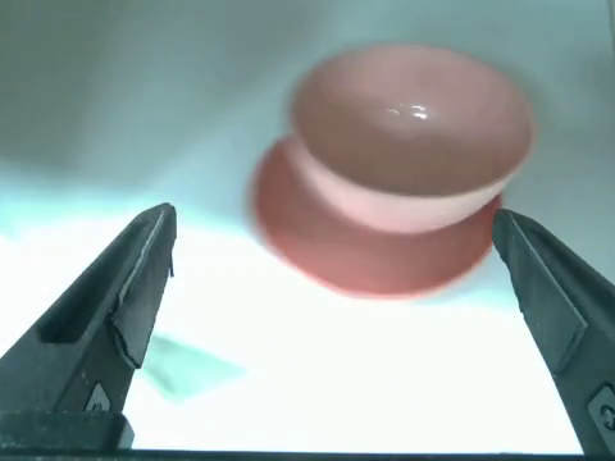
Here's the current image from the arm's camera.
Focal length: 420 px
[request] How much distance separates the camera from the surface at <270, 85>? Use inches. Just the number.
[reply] 17.0
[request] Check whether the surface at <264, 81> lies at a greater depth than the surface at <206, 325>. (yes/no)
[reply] yes
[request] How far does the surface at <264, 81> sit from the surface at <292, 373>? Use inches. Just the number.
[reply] 12.2
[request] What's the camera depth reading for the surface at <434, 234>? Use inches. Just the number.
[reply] 11.4
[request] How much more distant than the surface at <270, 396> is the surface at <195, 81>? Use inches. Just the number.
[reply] 8.1
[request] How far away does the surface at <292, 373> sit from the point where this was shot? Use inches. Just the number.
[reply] 9.5
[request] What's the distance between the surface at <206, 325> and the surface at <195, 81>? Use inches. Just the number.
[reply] 11.2
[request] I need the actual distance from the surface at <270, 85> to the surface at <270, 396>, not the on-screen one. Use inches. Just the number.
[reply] 12.3
